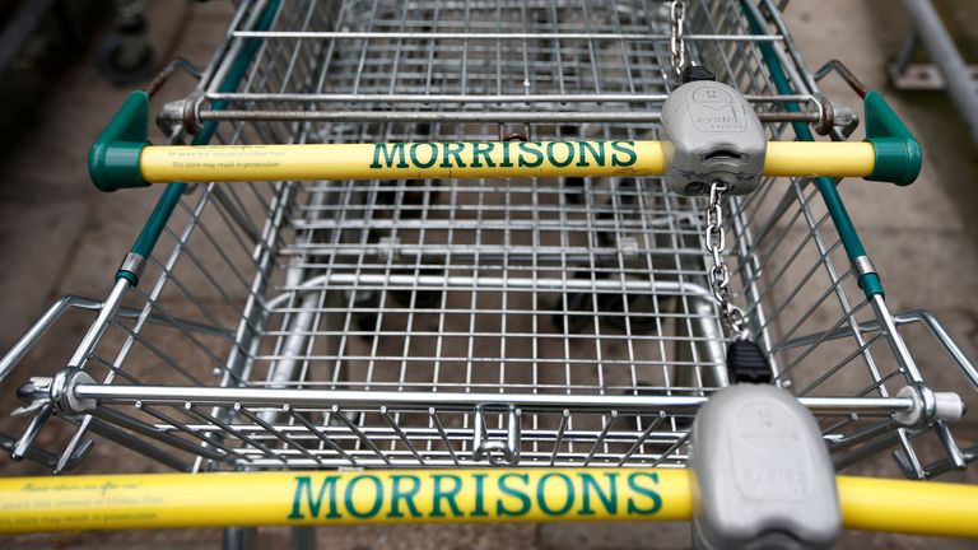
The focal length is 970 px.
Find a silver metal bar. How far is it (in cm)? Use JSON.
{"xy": [464, 397], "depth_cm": 60.3}
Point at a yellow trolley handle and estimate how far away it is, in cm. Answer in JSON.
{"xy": [476, 155], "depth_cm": 64.9}
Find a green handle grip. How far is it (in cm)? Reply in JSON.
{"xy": [121, 147], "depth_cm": 64.8}
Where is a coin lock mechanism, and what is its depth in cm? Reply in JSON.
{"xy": [711, 139], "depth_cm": 62.4}
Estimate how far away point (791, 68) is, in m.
0.801
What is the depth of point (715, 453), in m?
0.498
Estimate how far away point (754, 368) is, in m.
0.546
